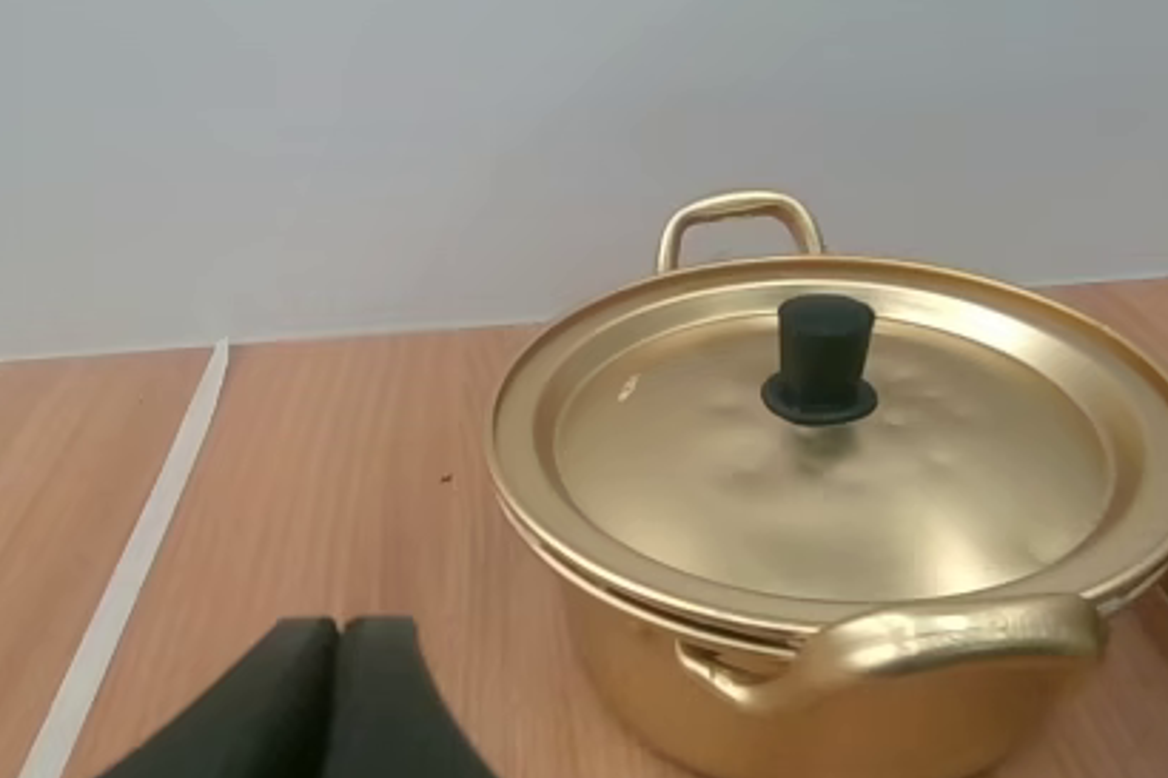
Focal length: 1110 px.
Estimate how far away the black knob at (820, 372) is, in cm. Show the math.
Physical size ≈ 3.1 cm
Opposite edges: (820, 294), (820, 423)
Size in pixels = 423 - 294 = 129 px
Depth = focal length × physical size / size in pixels = 1110 × 3.1 / 129 = 26.7 cm
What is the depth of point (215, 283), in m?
0.496
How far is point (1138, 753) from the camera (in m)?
0.268
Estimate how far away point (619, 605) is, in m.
0.236
